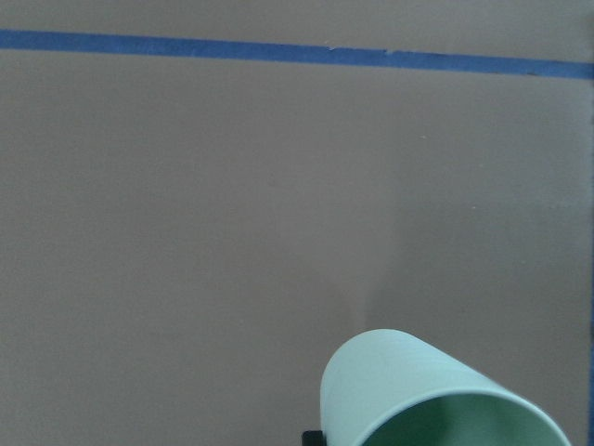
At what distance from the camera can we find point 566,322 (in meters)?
0.264

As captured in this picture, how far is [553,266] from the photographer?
26.4 cm

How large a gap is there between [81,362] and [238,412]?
3.61 inches

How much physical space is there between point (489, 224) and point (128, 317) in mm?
218

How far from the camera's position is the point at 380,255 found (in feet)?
0.831

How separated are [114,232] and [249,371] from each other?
0.359 ft

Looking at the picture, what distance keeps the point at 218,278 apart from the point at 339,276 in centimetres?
7.0

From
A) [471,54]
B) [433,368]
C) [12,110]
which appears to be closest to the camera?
[433,368]

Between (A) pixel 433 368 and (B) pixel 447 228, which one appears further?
(B) pixel 447 228

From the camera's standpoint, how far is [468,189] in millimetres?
260

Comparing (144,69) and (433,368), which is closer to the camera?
(433,368)

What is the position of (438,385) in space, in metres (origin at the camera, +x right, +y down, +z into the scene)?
(0.054, 0.061, 0.164)

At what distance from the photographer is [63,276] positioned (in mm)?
240

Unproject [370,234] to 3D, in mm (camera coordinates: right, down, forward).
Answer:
(43, 6, 253)

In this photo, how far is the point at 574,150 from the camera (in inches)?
10.51

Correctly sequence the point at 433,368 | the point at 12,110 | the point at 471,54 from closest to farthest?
the point at 433,368 → the point at 12,110 → the point at 471,54

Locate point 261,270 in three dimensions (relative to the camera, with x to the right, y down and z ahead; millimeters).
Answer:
(-21, 26, 248)

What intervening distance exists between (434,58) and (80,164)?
217 millimetres

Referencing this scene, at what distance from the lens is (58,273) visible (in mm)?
240

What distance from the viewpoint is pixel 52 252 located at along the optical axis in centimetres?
24.0

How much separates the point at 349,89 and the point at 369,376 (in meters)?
0.163

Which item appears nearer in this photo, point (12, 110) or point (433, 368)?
point (433, 368)

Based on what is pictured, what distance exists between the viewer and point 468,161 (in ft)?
0.853
